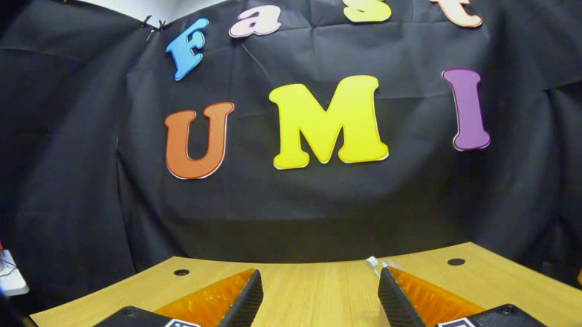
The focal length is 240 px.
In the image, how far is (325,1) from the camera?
51.7 centimetres

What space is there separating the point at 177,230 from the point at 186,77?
1.489 ft

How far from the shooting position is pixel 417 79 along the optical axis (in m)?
0.47

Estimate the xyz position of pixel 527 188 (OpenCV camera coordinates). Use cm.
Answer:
(59.6, 6.2, 37.7)

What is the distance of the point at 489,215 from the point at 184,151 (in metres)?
0.79

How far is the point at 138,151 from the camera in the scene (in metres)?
0.56

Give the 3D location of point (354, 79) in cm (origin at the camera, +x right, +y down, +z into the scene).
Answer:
(13.7, -22.0, 49.6)

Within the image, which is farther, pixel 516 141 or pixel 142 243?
pixel 142 243

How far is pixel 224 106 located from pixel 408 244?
569 mm

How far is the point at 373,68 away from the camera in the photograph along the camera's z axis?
0.49 m

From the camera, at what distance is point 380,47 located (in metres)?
0.49

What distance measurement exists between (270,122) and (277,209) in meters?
0.21

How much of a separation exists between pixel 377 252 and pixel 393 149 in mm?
269

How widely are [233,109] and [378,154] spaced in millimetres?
346

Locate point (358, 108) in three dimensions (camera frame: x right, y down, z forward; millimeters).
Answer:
(144, -137, 491)

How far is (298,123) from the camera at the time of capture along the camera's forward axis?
1.665 feet

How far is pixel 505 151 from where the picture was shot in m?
0.41

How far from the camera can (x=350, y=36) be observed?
0.50 metres

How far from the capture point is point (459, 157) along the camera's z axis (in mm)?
454
